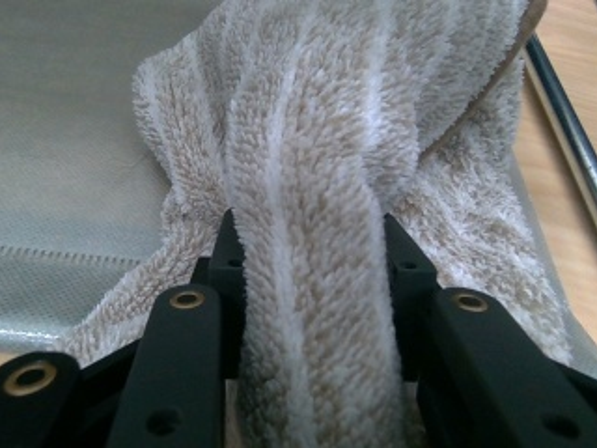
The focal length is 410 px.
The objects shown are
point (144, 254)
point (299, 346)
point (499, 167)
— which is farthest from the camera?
point (499, 167)

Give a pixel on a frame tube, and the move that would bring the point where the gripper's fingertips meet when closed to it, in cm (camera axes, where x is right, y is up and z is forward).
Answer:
[596,187], offset (11.6, 2.1, 5.4)

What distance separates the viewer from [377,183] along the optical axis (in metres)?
0.084

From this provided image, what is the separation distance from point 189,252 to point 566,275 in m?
0.131

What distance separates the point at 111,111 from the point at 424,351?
135mm

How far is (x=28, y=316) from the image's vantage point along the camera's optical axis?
10.3 cm

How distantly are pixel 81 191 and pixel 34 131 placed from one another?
0.107 feet

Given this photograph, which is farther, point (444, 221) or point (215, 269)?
point (444, 221)

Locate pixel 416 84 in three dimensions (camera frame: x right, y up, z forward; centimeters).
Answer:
(2.5, 2.9, 8.7)

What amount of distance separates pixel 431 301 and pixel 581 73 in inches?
8.56

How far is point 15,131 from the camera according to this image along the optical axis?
0.441 feet

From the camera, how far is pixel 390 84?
83mm

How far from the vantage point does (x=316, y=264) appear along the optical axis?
2.87 inches

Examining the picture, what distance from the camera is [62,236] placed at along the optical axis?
0.118 m

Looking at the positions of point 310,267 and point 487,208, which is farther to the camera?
point 487,208

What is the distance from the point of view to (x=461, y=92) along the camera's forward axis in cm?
9.3

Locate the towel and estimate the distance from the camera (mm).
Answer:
(325, 187), 76 mm

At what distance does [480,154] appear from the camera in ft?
0.405

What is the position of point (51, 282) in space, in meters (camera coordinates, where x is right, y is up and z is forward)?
(-0.070, -0.017, 0.110)
